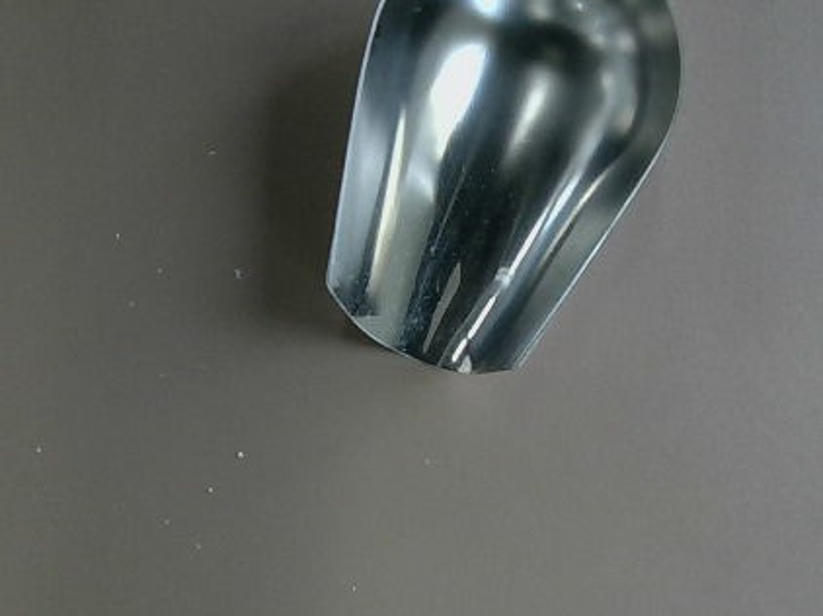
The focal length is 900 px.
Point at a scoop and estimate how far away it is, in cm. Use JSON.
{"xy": [506, 137], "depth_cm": 30.0}
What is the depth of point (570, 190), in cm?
29.7
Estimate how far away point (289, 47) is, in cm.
31.8
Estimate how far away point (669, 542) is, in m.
0.324
